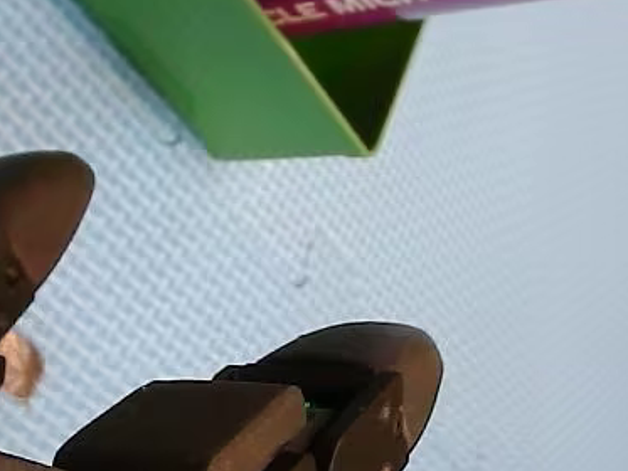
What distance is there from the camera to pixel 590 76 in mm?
425

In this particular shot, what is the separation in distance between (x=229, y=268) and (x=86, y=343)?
0.046 m

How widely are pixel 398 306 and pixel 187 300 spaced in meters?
0.080

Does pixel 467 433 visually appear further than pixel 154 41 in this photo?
Yes

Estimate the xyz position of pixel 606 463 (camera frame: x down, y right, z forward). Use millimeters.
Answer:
(86, 109, 431)

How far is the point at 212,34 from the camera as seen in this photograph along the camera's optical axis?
0.236m

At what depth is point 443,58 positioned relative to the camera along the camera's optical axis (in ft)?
1.150

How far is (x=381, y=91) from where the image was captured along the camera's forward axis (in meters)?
0.264

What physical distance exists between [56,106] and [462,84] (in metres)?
0.152

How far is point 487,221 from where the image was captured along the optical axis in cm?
36.6

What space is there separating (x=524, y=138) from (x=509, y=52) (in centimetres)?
2.8

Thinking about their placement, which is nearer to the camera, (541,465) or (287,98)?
(287,98)

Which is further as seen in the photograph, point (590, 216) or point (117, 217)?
point (590, 216)

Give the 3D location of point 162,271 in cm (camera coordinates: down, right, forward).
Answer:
(0.8, -3.2, 26.3)

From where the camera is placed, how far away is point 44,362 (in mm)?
236

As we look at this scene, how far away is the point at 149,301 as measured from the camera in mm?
259

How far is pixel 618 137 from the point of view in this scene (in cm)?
44.2

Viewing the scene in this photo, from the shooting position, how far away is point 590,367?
421mm

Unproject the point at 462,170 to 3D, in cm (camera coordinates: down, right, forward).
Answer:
(-1.9, 4.3, 35.6)

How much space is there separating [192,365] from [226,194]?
41 millimetres

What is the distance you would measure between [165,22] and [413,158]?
0.115 m
